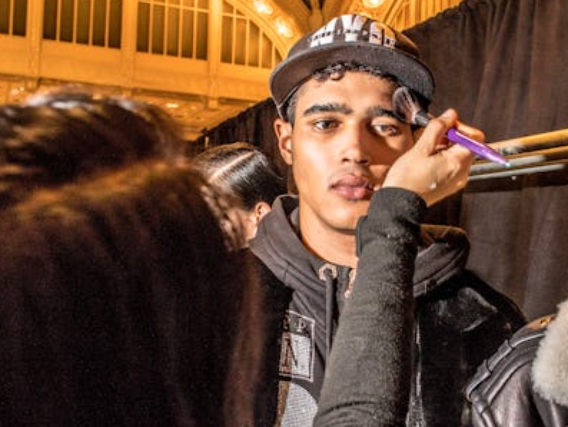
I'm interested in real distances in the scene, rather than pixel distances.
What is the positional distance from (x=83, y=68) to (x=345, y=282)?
7.22m

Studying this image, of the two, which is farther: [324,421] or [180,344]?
[324,421]

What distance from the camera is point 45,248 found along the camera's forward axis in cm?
41

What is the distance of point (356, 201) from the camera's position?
129cm

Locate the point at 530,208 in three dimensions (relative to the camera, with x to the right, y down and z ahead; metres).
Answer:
(1.02, -0.02, 2.59)

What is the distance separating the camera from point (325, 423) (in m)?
0.64

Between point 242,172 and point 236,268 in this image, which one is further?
point 242,172

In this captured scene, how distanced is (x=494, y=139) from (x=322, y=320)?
1.81 meters

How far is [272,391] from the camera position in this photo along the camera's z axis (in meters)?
1.16

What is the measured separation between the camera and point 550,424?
0.97 metres

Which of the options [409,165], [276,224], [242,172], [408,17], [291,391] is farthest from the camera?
[408,17]

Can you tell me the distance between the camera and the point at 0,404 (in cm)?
39

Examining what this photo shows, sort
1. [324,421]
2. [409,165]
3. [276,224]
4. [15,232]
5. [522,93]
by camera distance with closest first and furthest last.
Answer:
[15,232]
[324,421]
[409,165]
[276,224]
[522,93]

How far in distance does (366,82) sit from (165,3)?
754 centimetres

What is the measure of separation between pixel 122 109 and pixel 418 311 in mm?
878

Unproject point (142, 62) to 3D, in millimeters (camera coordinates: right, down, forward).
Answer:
(-1649, -1778, 7957)

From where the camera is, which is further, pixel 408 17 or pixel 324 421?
pixel 408 17

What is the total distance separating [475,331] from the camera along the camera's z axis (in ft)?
4.07

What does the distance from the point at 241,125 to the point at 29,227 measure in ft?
19.6

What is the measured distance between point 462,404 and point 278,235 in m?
0.51

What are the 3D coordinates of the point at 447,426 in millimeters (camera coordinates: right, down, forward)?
(298, 388, 1147)

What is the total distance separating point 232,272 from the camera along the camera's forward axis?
1.59ft

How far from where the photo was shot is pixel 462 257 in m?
1.26
